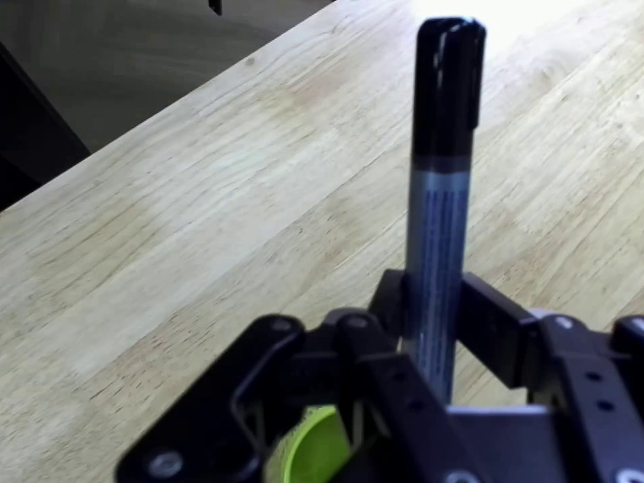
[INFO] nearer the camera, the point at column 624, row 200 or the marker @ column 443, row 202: marker @ column 443, row 202
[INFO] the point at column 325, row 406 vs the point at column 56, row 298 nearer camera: point at column 325, row 406
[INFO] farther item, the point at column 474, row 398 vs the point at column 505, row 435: point at column 474, row 398
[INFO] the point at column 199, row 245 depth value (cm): 39.6
